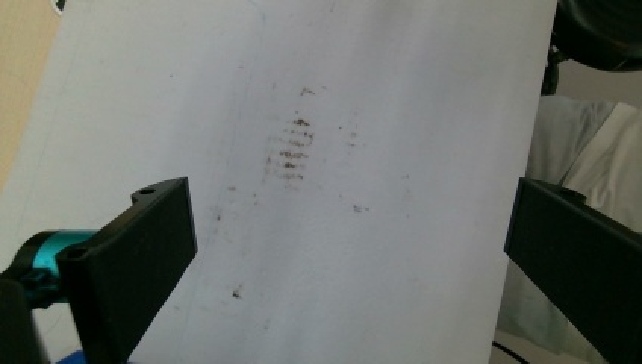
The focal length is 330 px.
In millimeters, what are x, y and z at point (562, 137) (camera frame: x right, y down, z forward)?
(333, -62, 451)

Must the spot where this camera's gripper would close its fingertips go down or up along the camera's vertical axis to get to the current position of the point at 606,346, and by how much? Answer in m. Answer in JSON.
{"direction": "down", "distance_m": 0.028}

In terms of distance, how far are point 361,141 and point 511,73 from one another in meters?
0.18

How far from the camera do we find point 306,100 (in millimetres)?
334

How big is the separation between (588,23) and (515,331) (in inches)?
18.61

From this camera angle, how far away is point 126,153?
12.71 inches

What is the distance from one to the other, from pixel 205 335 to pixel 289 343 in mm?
81

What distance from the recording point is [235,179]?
1.063ft

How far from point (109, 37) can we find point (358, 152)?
279 mm

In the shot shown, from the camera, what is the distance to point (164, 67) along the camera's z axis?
332 millimetres

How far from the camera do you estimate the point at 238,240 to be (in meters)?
0.32

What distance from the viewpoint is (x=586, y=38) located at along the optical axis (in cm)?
51.5

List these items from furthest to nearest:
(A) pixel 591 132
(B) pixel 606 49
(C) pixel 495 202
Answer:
(B) pixel 606 49
(A) pixel 591 132
(C) pixel 495 202

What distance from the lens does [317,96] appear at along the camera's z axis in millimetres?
334

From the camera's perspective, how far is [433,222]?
0.33 m

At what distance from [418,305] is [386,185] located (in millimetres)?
121

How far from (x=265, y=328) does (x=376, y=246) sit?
0.13 meters

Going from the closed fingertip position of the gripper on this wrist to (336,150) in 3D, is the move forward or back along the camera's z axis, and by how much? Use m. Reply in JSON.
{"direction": "forward", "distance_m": 0.216}

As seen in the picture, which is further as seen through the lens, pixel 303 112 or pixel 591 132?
pixel 591 132

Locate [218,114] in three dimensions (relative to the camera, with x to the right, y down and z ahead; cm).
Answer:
(-10.3, -6.8, 32.9)

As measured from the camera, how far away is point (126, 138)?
12.76 inches

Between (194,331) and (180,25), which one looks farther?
(180,25)

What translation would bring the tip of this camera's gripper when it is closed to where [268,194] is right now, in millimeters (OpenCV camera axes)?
(-61, 5, 210)

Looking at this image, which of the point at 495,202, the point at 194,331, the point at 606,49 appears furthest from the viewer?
the point at 606,49

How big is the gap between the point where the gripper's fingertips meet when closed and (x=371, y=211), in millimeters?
217

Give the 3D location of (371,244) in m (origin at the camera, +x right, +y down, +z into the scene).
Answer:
(0.049, 0.062, 0.323)

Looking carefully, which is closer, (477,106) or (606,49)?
(477,106)
